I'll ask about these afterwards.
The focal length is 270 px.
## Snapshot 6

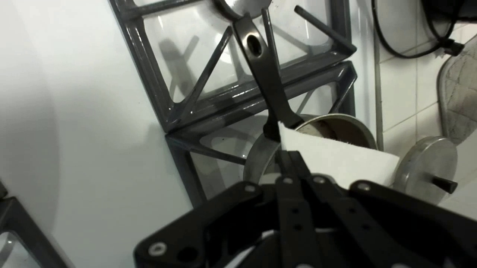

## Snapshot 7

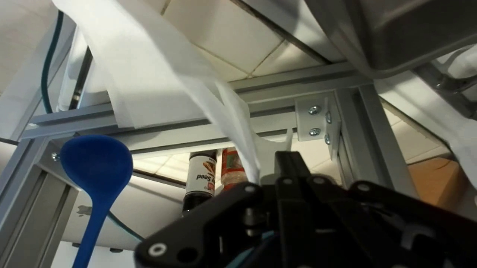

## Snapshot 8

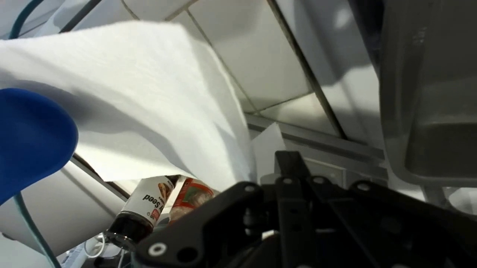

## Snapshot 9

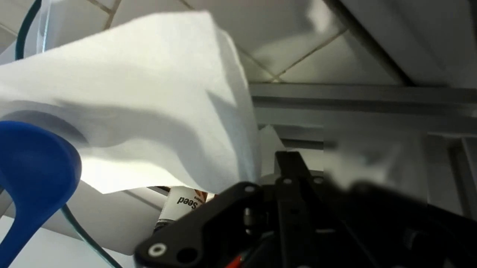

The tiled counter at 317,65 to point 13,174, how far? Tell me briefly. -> That's roughly 10.1 inches.
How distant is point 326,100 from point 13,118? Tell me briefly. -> approx 9.5 inches
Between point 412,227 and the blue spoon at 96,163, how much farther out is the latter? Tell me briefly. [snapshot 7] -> The blue spoon at 96,163 is 8.7 inches farther back.
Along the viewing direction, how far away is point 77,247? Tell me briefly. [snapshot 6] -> Point 77,247 sits about 11.1 inches away.
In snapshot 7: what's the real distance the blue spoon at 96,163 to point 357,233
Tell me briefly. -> ~12.4 inches
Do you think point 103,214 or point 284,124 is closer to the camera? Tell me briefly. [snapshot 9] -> Point 284,124, it seems.
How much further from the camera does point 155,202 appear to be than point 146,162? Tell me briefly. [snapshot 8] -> About 2.0 inches.
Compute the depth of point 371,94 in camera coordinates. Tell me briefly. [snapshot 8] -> Around 9.2 inches.
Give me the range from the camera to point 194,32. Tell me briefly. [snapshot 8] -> 9.1 inches, roughly.
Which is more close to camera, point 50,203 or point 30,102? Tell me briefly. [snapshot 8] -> Point 30,102.
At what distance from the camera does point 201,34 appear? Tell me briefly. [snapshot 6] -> I'd say 11.7 inches.
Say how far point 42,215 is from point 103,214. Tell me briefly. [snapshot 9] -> I'd say 11.5 inches.
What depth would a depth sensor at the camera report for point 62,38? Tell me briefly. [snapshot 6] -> I'd estimate 8.9 inches.
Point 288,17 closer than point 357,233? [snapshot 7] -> nope
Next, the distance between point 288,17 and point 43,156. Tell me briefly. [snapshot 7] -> My estimate is 12.8 inches.
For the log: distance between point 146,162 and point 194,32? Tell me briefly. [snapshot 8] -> About 5.4 inches.
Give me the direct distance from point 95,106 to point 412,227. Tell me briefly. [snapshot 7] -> Roughly 14.3 inches in a straight line.
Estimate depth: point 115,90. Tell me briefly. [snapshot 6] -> 10.0 inches or so.
